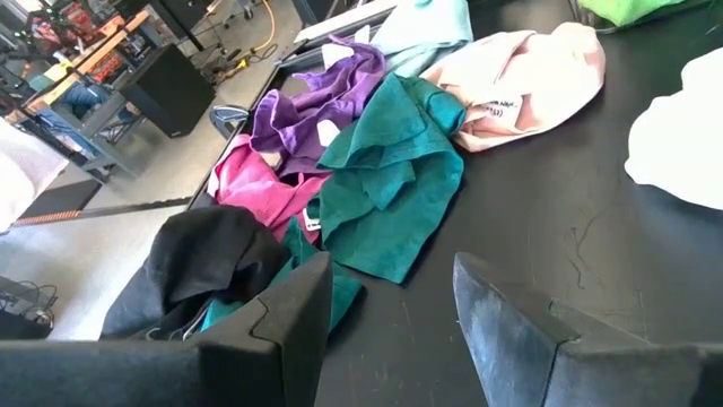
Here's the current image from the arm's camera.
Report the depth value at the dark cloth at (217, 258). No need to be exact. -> roughly 32 cm
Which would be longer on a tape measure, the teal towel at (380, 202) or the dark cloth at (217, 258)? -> the teal towel
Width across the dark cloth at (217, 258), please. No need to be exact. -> roughly 8 cm
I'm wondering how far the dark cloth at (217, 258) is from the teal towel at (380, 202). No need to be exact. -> roughly 15 cm
